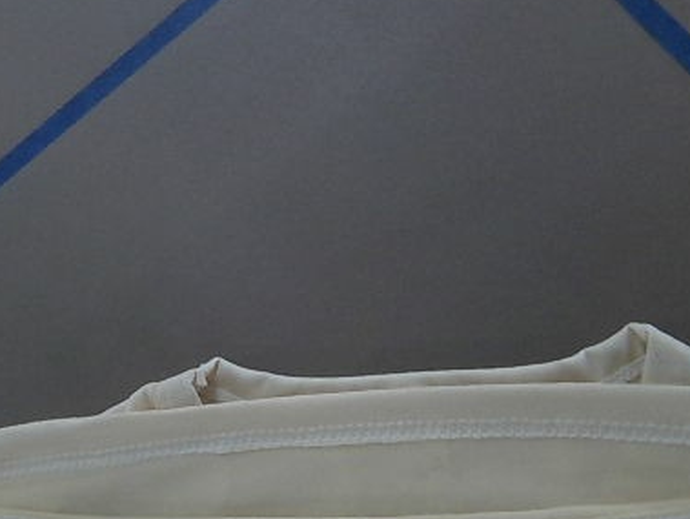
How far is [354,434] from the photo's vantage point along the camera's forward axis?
29.4 centimetres

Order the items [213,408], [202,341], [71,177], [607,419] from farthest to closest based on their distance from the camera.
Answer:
[71,177] > [202,341] > [213,408] > [607,419]

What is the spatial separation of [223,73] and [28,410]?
6.20 inches

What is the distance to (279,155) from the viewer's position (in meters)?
0.334

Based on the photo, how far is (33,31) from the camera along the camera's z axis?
0.360 m

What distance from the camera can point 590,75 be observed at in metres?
0.323

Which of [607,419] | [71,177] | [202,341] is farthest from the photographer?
[71,177]

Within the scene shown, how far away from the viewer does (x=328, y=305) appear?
0.320m

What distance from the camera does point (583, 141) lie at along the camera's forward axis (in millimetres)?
319

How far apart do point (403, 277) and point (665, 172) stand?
0.098 meters

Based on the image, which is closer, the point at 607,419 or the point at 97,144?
the point at 607,419

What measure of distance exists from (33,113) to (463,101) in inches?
7.01

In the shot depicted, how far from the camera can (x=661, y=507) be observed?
0.275m

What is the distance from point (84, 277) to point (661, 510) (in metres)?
0.225

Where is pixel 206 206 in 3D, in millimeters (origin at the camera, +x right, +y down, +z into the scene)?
(-55, -21, 334)

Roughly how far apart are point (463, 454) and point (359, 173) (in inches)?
4.42

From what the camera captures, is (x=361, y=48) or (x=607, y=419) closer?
(x=607, y=419)

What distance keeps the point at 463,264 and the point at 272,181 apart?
8.1cm

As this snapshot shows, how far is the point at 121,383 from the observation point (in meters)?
0.321

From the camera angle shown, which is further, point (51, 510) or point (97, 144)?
point (97, 144)

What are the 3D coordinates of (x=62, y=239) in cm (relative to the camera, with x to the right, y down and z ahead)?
(-11.6, -0.8, 33.7)

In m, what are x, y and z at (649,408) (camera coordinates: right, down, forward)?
(0.096, 0.048, 0.278)

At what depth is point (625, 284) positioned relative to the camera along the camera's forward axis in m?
0.306
